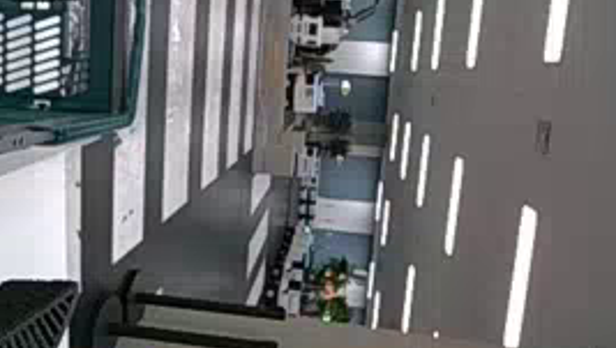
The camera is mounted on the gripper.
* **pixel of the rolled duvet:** not in this picture
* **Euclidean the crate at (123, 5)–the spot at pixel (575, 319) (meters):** 3.67
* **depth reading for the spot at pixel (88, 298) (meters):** 2.32
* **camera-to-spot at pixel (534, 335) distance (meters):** 3.96
